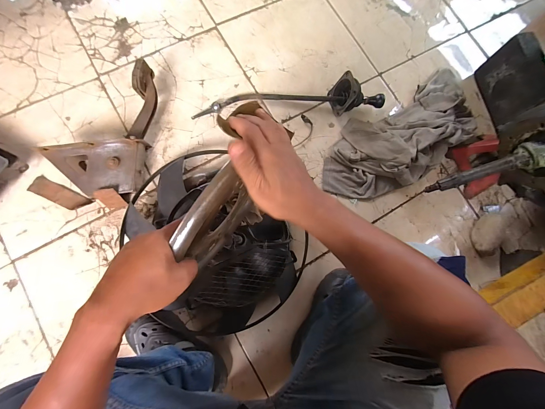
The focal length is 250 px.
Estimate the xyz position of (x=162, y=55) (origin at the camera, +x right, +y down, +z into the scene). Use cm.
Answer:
(-34.1, -46.4, 76.4)

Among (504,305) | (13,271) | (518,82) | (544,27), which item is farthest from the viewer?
(544,27)

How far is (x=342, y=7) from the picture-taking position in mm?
832

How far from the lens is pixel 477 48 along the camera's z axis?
83.8cm

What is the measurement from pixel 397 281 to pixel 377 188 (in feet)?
1.78

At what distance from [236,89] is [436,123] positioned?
617 millimetres

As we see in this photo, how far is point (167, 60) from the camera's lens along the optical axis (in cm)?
76.4

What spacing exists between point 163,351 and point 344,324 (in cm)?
37.1

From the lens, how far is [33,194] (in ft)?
2.15

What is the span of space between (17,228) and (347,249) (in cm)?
83.8

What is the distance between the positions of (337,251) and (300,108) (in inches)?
23.52

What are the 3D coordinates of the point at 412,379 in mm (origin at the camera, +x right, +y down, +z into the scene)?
(170, 213, 299)

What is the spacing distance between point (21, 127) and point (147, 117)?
1.212 feet

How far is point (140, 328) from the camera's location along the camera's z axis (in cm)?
57.2

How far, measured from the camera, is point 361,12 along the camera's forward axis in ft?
2.73

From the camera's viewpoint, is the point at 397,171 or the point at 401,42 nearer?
the point at 397,171

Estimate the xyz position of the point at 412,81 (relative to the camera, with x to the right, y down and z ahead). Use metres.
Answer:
(0.466, -0.410, 0.822)

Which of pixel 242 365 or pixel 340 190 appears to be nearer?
pixel 242 365

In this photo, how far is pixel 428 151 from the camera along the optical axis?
744mm

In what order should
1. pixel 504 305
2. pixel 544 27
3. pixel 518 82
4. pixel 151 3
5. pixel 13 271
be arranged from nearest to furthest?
1. pixel 504 305
2. pixel 13 271
3. pixel 518 82
4. pixel 151 3
5. pixel 544 27

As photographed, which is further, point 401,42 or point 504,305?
point 401,42

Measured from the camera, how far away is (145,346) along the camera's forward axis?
56.7 cm

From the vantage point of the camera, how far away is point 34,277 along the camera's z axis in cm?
63.0
